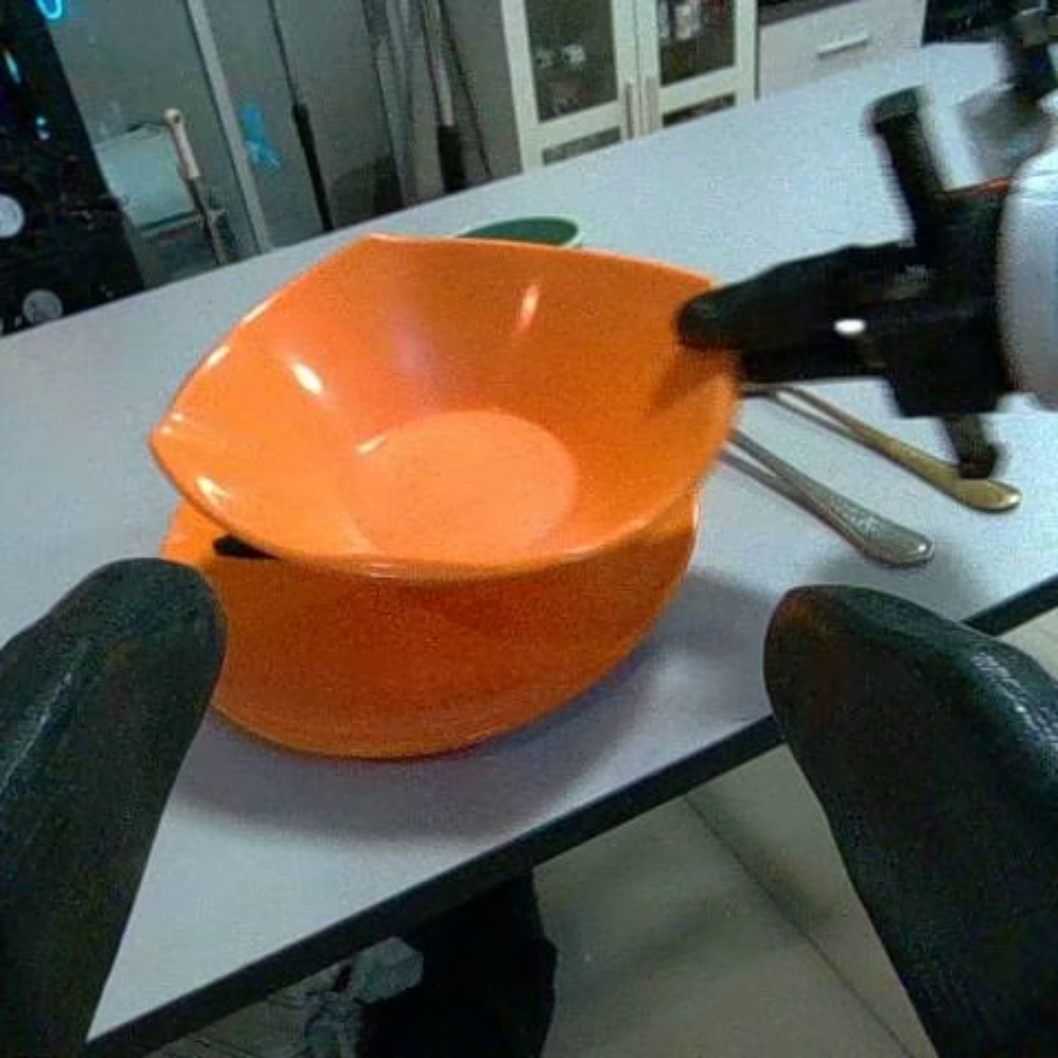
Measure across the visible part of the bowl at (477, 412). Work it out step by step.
Real size: about 18.2 cm
Opposite edges: (177, 395), (727, 427)
Size in the image = sqrt((727 - 177)^2 + (427 - 395)^2) = 551 px
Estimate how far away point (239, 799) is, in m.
0.279
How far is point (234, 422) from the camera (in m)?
0.320
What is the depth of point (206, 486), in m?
0.286
